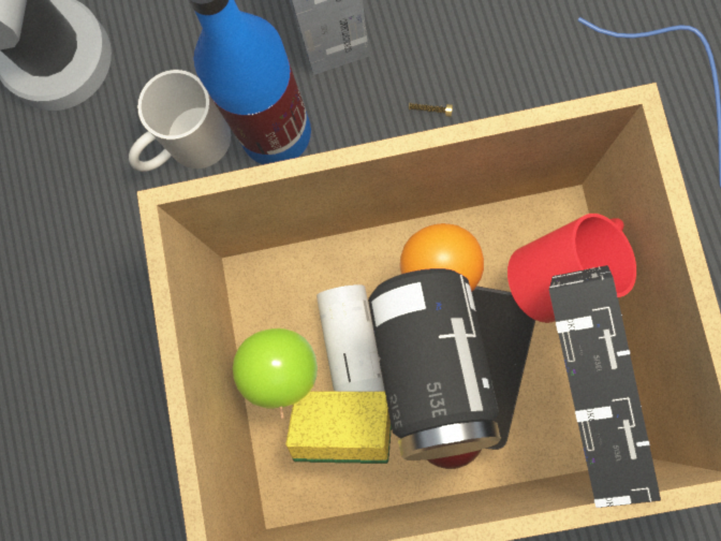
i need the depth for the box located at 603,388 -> Approx. 54.8cm.
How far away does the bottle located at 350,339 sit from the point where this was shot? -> Approx. 75.6cm.
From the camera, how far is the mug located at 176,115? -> Approx. 85.2cm.
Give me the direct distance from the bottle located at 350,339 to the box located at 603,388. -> Approx. 27.1cm.
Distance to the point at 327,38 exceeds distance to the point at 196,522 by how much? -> Approx. 21.8cm.
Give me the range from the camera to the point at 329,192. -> Approx. 67.3cm.
